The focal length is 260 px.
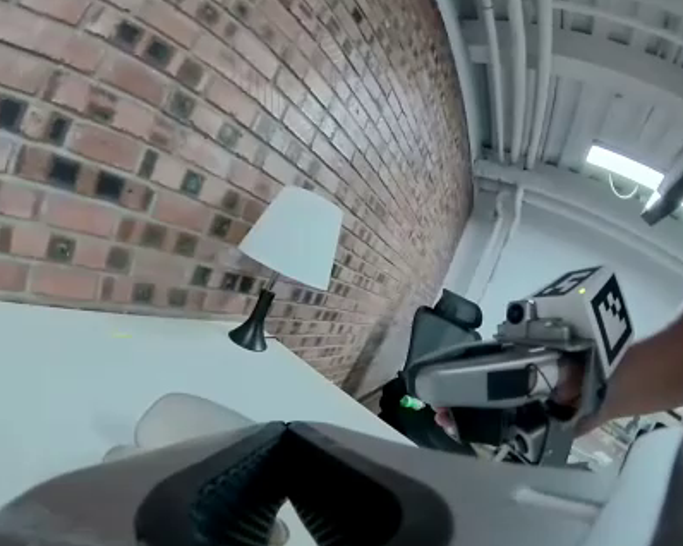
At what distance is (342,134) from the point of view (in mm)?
751

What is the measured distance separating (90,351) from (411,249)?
5.291 ft

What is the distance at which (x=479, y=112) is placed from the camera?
6.784 ft

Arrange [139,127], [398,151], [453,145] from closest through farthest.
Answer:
[139,127]
[398,151]
[453,145]

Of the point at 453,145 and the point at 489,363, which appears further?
the point at 453,145

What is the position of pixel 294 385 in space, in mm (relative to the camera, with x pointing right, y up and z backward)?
(-88, -227, -486)

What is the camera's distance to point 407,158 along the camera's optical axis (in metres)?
1.173

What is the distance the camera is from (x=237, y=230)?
561 millimetres

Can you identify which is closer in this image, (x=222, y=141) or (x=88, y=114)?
(x=88, y=114)

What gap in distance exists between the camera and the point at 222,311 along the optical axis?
60.0cm

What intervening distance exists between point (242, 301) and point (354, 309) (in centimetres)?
69.5

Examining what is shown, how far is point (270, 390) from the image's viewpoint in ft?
1.394

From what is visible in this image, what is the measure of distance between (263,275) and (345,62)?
26.28 inches

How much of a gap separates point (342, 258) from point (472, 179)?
2239mm

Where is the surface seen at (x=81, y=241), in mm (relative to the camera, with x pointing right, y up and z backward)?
(-419, 61, -290)

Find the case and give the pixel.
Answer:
[172,421]

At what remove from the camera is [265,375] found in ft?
1.528

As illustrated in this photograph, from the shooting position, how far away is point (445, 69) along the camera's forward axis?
1.273 m
